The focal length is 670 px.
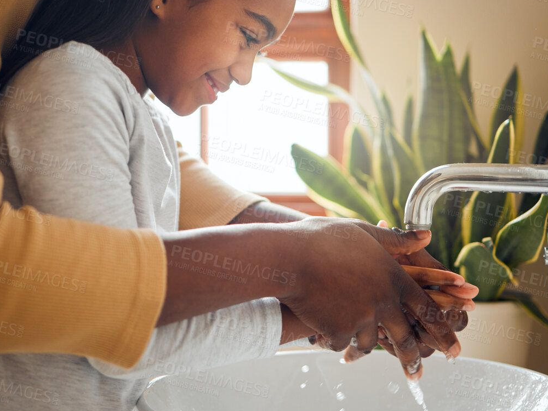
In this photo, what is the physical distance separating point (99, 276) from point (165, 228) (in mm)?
256

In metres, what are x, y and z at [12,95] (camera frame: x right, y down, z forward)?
(-0.21, -0.09, 0.52)

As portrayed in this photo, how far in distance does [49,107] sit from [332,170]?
774mm

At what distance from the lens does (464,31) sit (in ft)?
4.47

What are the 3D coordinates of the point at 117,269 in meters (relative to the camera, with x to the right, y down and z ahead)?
(-0.10, 0.04, 0.43)

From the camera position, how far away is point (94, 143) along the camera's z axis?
50cm

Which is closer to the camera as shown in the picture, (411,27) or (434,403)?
(434,403)

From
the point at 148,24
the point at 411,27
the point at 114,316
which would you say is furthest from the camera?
the point at 411,27

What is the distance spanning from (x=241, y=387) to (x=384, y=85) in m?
0.81

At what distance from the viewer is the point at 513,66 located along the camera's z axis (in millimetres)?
1321

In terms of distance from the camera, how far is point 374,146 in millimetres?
1259

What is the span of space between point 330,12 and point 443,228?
0.69 metres

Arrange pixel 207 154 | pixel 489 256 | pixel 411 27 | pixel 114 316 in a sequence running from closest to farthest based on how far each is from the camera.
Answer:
pixel 114 316
pixel 489 256
pixel 411 27
pixel 207 154

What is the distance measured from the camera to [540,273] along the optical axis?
4.16ft

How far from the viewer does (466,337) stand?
3.47 ft

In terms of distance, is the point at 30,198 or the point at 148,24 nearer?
the point at 30,198

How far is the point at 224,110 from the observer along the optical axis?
165 centimetres

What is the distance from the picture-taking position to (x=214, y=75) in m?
0.74

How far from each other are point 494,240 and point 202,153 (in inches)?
31.5

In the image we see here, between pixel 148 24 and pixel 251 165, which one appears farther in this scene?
pixel 251 165

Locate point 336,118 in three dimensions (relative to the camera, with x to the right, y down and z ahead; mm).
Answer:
(149, -209, 1592)

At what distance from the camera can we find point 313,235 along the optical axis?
517 mm

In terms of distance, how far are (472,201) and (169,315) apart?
2.46 feet
